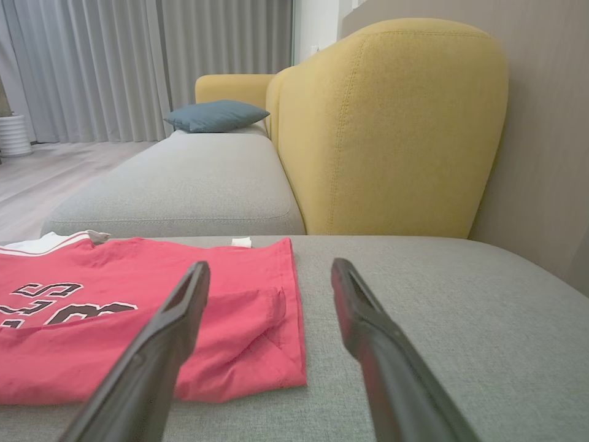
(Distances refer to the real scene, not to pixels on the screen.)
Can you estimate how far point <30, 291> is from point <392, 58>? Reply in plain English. Somewhere around 56 centimetres.
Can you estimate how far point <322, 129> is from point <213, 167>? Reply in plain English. Somewhere around 38 centimetres.
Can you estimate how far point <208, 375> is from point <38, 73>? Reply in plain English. Somewhere around 433 centimetres.
